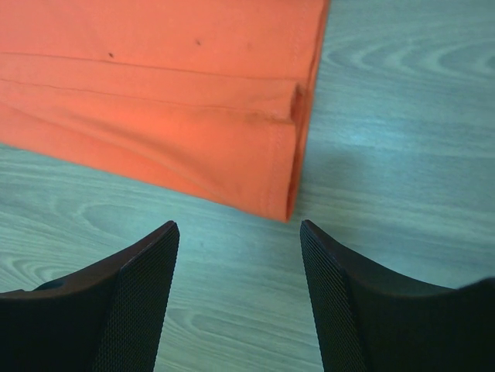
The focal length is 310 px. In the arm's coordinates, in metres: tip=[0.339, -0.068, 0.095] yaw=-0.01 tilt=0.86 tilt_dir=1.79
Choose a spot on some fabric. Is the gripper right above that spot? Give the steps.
Fabric: pixel (184, 96)
Spot straight below the gripper: (269, 210)
Gap right in the picture ~ -0.067 m
Gap up in the picture ~ 0.088 m
Picture right, in the arm's axes = (cos(yaw), sin(yaw)) = (cos(-0.01), sin(-0.01)) = (1.000, -0.010)
Picture up, in the arm's axes = (-sin(yaw), cos(yaw)) = (0.010, 1.000)
Move = gap right * picture right + gap up * picture up = -0.067 * (1.000, -0.010) + 0.088 * (0.010, 1.000) = (-0.066, 0.089) m
New position = tip + move = (0.339, -0.068) + (-0.066, 0.089) = (0.273, 0.021) m
Length of the move = sqrt((-0.066)**2 + 0.089**2) = 0.111 m
Lined up (within 0.02 m)? 0.111 >= 0.02, so no
